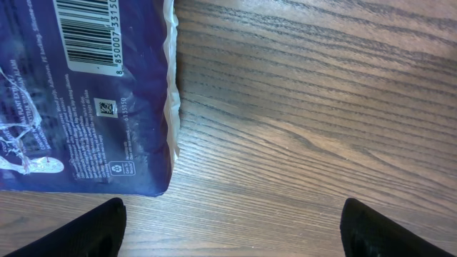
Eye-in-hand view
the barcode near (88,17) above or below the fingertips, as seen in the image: above
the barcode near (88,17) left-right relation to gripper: left
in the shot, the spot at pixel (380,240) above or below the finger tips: below
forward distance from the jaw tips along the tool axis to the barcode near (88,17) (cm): 1.0
